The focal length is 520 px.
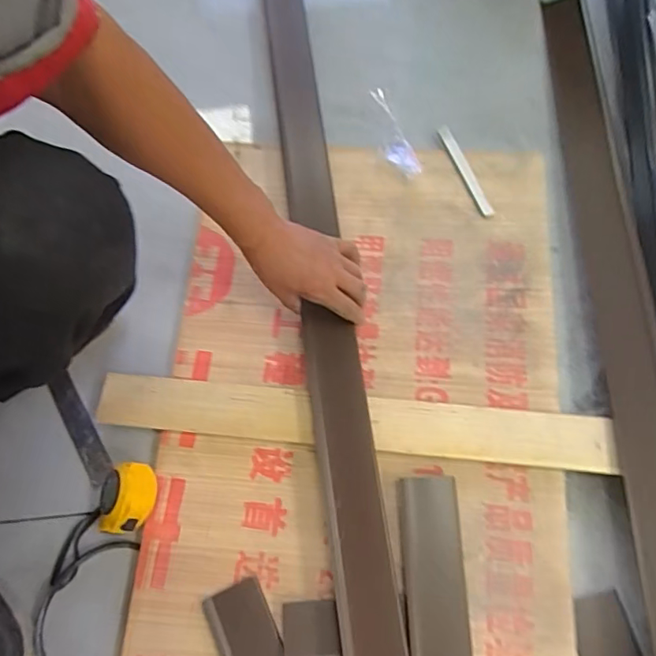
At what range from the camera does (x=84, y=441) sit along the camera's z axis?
593 millimetres

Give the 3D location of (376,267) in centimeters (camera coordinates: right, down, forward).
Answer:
(6.0, -7.4, 65.6)

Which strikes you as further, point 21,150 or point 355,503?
point 355,503

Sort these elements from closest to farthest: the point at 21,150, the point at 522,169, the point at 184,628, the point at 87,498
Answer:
the point at 21,150, the point at 184,628, the point at 87,498, the point at 522,169

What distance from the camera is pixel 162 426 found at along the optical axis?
1.890 ft

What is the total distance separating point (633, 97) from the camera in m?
0.705

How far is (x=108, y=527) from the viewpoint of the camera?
0.528 meters

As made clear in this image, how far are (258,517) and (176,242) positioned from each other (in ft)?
1.139

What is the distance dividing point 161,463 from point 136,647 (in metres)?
0.181

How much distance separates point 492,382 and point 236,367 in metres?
0.294

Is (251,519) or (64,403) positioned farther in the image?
(64,403)

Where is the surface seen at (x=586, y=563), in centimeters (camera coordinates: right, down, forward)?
(26.6, 24.3, 53.6)

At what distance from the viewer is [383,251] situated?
26.08 inches

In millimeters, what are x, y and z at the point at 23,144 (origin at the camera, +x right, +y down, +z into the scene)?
(-188, -113, 326)

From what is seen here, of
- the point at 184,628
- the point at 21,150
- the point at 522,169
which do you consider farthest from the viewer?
the point at 522,169

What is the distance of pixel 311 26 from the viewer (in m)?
0.885

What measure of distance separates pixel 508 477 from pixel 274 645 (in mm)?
295

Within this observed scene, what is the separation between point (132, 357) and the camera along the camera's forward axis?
2.056ft

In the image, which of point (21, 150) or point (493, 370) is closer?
point (21, 150)

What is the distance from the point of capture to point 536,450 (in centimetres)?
55.3

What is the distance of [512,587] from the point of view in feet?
1.709

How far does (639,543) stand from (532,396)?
0.182 m

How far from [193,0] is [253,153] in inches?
25.74
